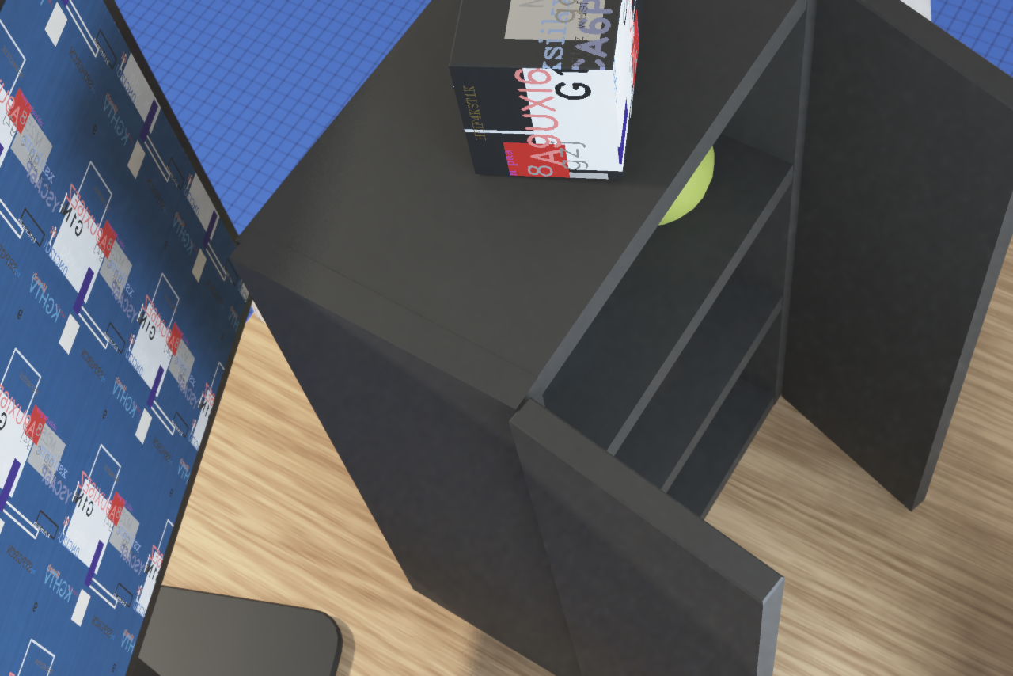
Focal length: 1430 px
Q1. i need the depth for pixel <330, 1>
Use millimeters. Digits only.
A1. 2290

Q2. Is it the case that pixel <511, 393> lies farther from the camera than pixel <277, 435>?
A2. No

Q3. What's the 3D distance pixel <294, 670> to pixel <464, 583> (millimeters)? Digits only.
A3. 169

Q4. Kindly provide the distance between pixel <277, 435> and pixel <192, 664>. Use millimeters. Digits only.
A4. 188

Q5. Tell me the distance from the viewpoint to pixel <754, 138>. Use millimeters. Digits only.
A5. 808

Q6. Pixel <511, 393> to pixel <754, 138>, how far (millimeters)? Digits only.
A6. 289

